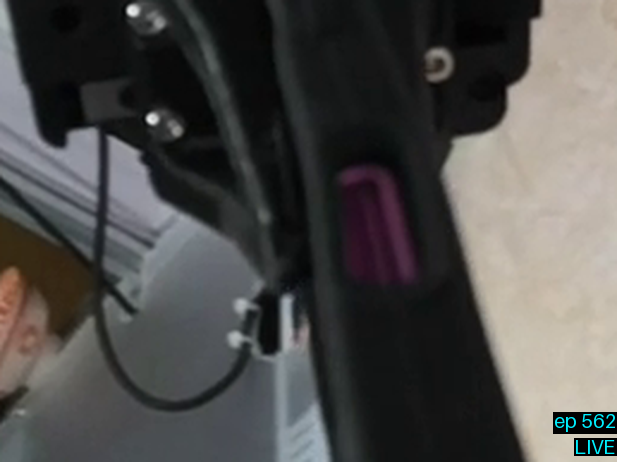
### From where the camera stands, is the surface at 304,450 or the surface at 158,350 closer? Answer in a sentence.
The closer one is the surface at 304,450.

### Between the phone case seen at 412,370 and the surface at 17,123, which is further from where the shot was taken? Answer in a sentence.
It would be the surface at 17,123.

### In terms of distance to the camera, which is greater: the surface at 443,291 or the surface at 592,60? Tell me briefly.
Probably the surface at 592,60.

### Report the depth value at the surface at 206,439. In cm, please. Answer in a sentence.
It's roughly 67.2 centimetres from the lens.

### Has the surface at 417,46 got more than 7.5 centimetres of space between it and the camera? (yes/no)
yes

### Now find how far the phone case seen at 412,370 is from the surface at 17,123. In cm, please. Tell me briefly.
Just about 80.0 centimetres.

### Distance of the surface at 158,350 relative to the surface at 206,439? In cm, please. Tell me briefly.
About 13.9 centimetres, straight-line.

